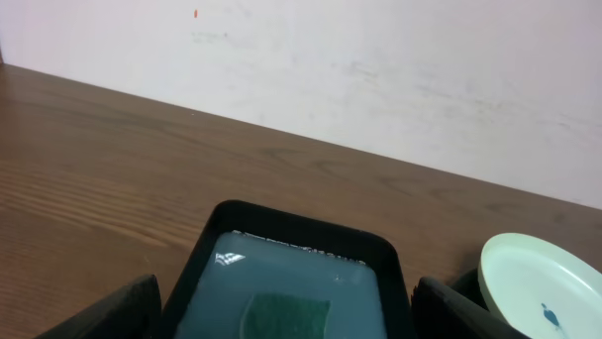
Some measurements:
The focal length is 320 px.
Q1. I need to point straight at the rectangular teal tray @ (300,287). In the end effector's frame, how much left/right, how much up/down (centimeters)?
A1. Right by 1.2cm, down by 15.2cm

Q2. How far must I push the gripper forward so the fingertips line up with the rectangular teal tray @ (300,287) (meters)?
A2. 0.155m

